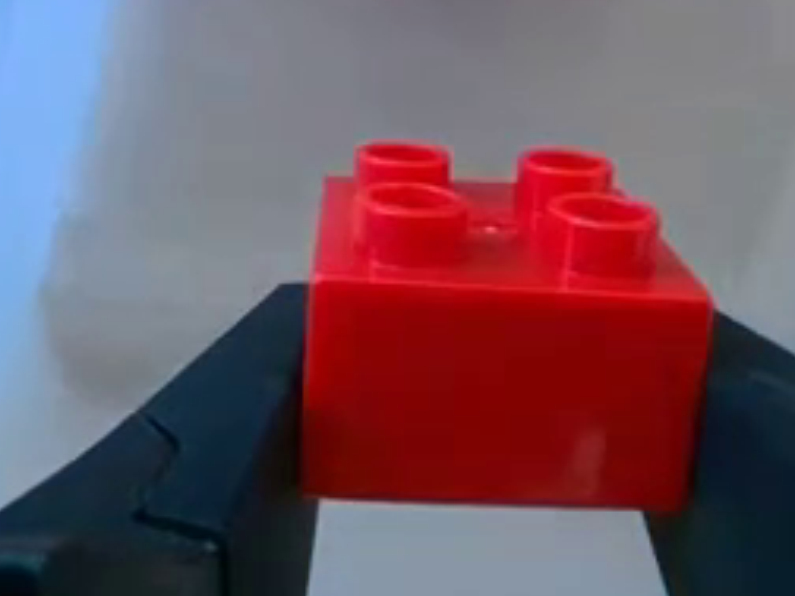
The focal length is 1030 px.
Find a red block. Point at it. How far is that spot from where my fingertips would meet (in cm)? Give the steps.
Where the fingertips would meet: at (499, 340), depth ≈ 10.9 cm
Red block: at (506, 348), depth ≈ 8.3 cm
Forward = object depth − fingertip depth = 8.3 − 10.9 = -2.6 cm
Right of the fingertips ≈ -0.2 cm
Down from the fingertips ≈ -0.4 cm
Total distance = √(forward² + right² + down²) = √((-2.6)² + (-0.2)² + (-0.4)²) = 2.6 cm
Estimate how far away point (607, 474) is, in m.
0.09
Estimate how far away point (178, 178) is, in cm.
15.9
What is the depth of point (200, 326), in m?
0.17
